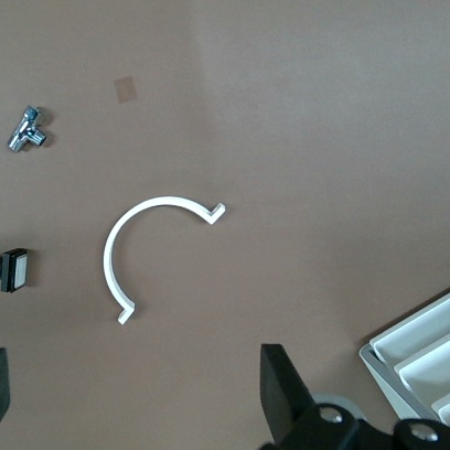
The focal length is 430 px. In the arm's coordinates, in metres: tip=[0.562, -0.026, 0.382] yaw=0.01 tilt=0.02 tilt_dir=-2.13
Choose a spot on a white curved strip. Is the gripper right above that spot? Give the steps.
White curved strip: at (121, 224)
Going straight down, the gripper lands at: (159, 210)
Gap right in the picture ≈ -0.047 m
Gap up in the picture ≈ -0.016 m
Picture right, in the arm's axes = (cos(yaw), sin(yaw)) = (cos(0.01), sin(0.01)) = (1.000, 0.010)
Picture up, in the arm's axes = (-sin(yaw), cos(yaw)) = (-0.010, 1.000)
Move = gap right * picture right + gap up * picture up = -0.047 * (1.000, 0.010) + (-0.016) * (-0.010, 1.000) = (-0.047, -0.016) m
New position = tip + move = (0.562, -0.026) + (-0.047, -0.016) = (0.515, -0.042) m
Length of the move = sqrt((-0.047)^2 + (-0.016)^2) = 0.050 m
Lined up (within 0.02 m)? 0.050 >= 0.02, so no
